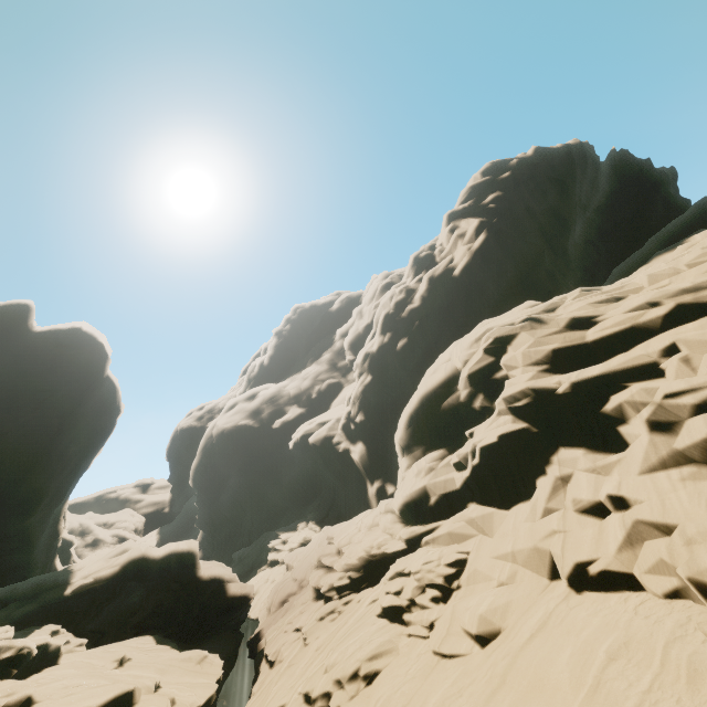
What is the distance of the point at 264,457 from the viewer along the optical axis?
2404 inches

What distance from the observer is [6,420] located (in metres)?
28.5

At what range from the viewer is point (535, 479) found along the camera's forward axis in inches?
564

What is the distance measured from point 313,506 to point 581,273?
4485cm

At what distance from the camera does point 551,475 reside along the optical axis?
1350 centimetres

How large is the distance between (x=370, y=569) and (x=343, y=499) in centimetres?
2416

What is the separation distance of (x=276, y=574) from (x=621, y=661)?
37.3 metres

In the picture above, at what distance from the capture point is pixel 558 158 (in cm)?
4262

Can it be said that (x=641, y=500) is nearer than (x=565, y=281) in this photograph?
Yes

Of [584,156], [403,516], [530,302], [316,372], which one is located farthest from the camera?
[316,372]

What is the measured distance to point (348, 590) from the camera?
1980 cm

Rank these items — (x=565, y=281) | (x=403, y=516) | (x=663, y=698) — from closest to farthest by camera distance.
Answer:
(x=663, y=698) → (x=403, y=516) → (x=565, y=281)

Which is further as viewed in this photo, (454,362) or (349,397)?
(349,397)

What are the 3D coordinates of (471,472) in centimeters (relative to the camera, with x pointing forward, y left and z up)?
(1745, -581, -586)

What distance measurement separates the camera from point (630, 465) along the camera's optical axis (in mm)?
11164

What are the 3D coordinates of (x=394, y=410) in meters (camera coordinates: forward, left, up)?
(43.22, -5.06, -6.96)

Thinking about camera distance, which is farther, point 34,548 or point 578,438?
point 34,548

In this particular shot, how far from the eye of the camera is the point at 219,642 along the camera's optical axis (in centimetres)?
2061

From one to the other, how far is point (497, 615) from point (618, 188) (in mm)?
53542

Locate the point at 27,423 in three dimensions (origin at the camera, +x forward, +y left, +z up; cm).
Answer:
(2934, 2710, -582)

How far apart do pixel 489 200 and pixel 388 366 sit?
23250 mm

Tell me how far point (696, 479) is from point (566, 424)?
441cm

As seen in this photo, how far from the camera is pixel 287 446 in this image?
59.1 metres
